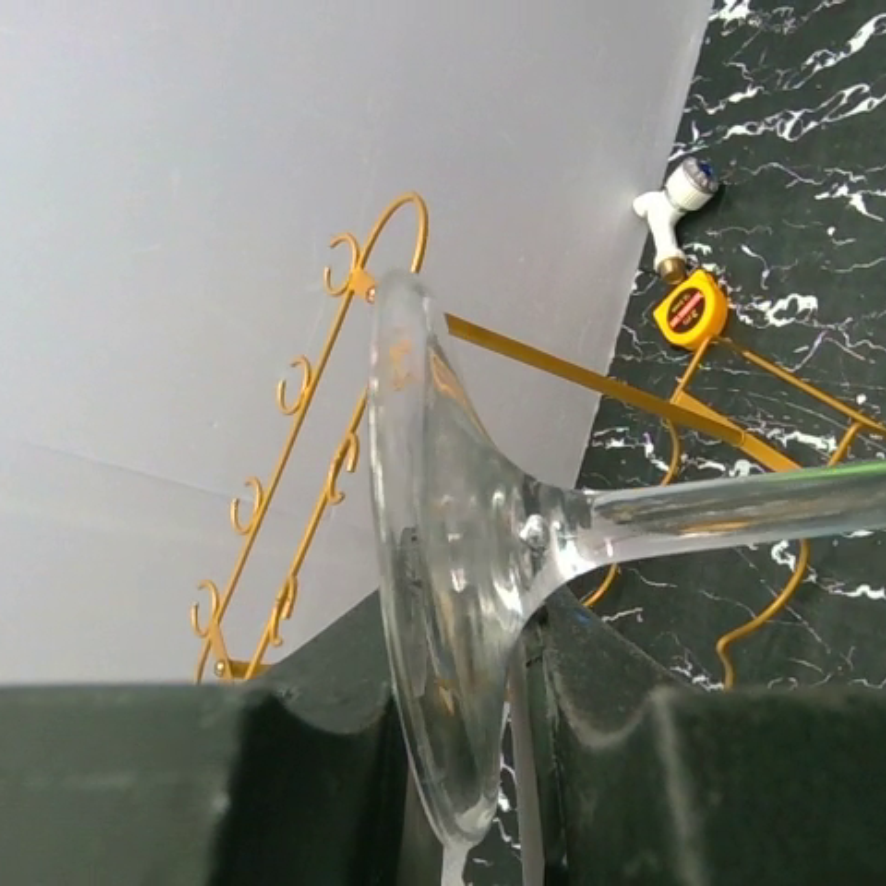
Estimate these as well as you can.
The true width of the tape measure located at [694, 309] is 5.6 cm.
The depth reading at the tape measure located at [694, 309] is 65.4 cm.
